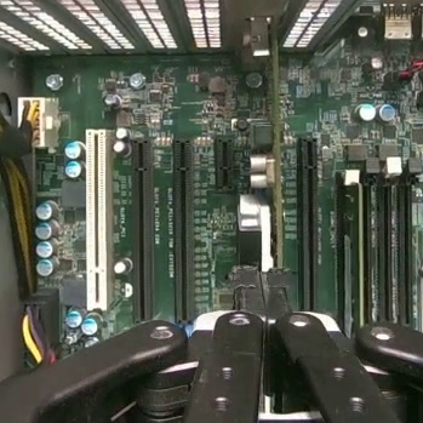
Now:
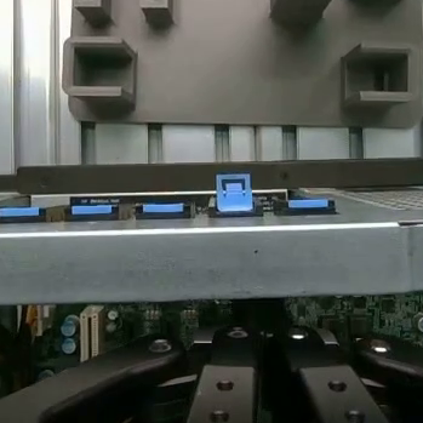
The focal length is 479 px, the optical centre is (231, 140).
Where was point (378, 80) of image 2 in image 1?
out of view
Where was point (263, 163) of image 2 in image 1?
out of view
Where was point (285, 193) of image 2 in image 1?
hidden
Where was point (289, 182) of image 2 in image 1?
hidden
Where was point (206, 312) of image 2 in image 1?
[222, 139]
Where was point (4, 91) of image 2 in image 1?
out of view
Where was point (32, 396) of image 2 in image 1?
on the gripper
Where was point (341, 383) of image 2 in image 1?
on the gripper
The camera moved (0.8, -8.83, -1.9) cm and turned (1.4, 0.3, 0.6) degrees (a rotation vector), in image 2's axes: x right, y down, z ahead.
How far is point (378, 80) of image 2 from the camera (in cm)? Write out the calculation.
Match in image 1: out of view, so can't triangulate
Depth by eye ≈ 27.4 cm
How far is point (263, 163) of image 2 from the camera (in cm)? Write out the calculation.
Match in image 1: out of view, so can't triangulate
Depth by eye ≈ 27.0 cm
